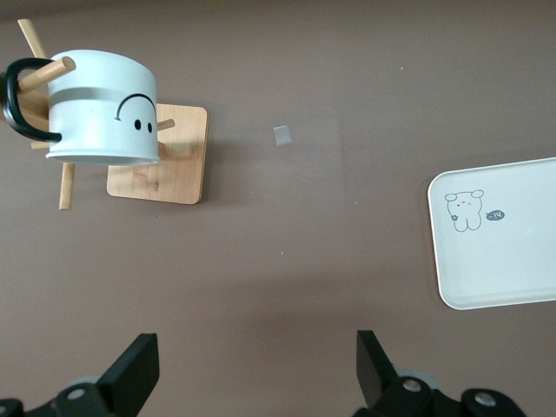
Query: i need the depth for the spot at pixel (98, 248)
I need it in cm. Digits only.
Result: 57.8
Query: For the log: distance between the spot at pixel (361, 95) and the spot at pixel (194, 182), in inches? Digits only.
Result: 12.0
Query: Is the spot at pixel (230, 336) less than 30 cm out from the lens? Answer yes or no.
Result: no
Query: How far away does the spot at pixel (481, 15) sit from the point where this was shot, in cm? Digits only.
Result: 52.3
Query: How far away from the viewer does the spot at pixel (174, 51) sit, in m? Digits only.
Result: 0.560
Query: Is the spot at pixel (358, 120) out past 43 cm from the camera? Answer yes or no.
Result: yes
